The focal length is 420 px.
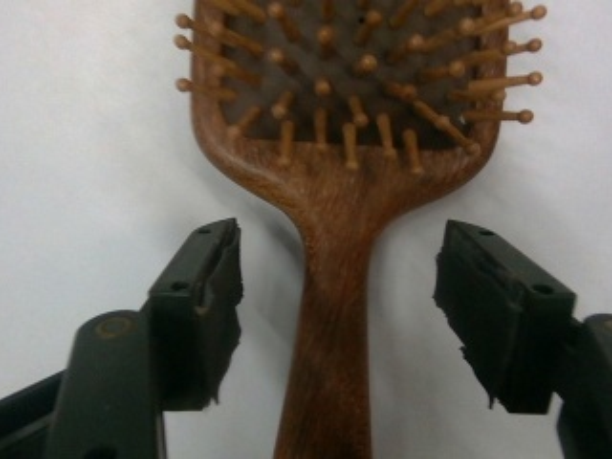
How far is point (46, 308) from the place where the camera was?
121mm

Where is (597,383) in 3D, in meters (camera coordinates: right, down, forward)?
(0.040, 0.021, 0.058)

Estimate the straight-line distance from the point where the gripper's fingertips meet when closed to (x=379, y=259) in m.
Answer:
0.020

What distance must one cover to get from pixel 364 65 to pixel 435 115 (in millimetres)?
18

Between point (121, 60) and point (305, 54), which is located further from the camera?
point (121, 60)

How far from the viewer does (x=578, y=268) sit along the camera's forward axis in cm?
12.8

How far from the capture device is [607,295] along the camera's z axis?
0.422 ft

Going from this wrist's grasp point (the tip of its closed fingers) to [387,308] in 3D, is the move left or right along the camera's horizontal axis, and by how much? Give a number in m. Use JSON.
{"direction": "right", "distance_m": 0.018}

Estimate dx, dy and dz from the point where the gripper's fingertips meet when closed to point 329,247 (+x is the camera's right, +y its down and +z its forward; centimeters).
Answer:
(-0.1, -0.4, -1.5)

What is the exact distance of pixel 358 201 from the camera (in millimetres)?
103

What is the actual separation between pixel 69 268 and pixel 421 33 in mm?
113

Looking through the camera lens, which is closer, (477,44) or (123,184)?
(477,44)

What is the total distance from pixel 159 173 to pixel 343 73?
2.53 inches

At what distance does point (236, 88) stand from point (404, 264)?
0.069 m

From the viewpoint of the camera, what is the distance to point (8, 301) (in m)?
0.120

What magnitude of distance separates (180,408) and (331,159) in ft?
0.208

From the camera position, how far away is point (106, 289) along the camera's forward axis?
4.79 inches

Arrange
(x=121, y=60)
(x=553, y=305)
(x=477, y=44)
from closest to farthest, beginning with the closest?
(x=553, y=305) → (x=477, y=44) → (x=121, y=60)

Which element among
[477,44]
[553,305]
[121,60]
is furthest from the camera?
[121,60]

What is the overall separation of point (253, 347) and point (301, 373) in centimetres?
2.3

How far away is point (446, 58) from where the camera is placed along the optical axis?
0.283ft

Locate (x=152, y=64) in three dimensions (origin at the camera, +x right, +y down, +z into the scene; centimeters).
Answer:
(-4.5, -4.9, 12.1)

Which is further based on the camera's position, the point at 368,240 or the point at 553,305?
the point at 368,240

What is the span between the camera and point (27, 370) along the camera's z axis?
121 mm

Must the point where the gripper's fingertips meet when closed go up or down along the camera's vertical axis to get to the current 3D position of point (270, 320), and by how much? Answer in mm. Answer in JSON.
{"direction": "down", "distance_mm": 19}

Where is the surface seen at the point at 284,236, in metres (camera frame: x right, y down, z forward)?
(-0.007, 0.002, 0.124)

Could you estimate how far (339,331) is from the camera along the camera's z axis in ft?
0.327
